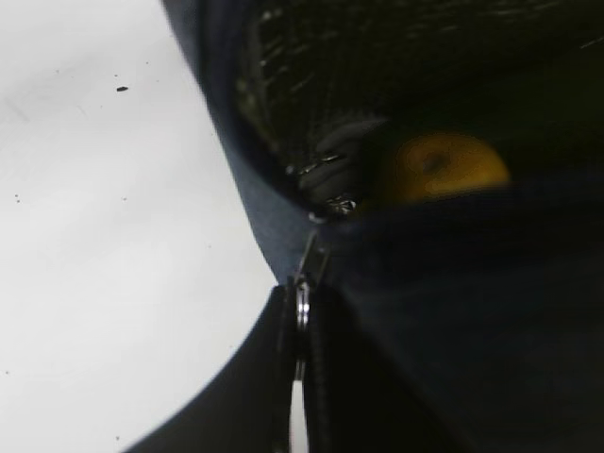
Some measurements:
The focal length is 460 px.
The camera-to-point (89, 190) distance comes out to 236 mm.
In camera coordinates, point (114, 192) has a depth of 233 mm.
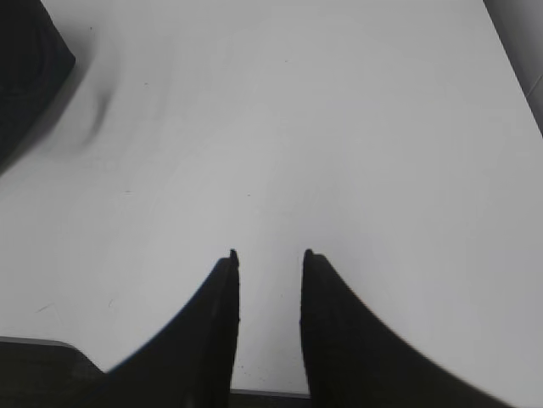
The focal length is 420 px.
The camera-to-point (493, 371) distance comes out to 316 mm.
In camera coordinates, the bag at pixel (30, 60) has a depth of 398 mm.
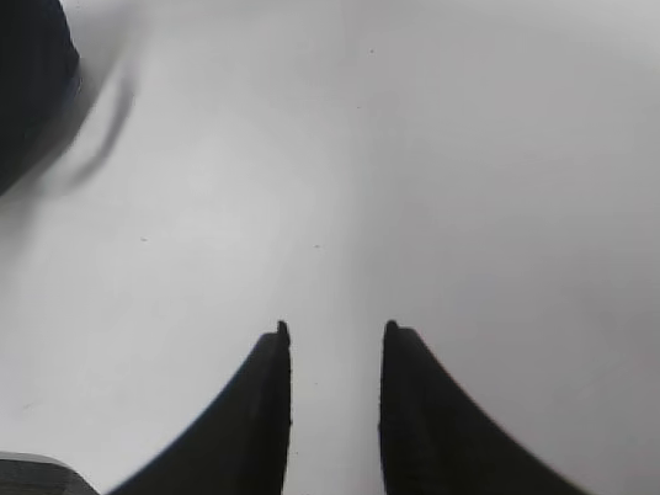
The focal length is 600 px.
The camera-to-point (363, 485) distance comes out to 322 mm.
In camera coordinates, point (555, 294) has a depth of 385 mm.
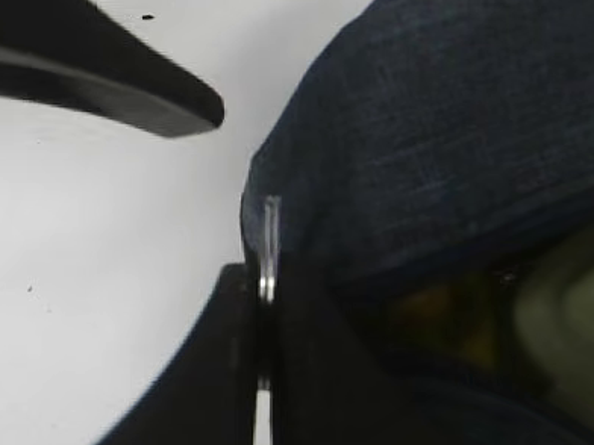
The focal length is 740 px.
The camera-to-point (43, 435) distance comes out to 293 mm.
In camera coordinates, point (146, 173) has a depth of 348 mm.
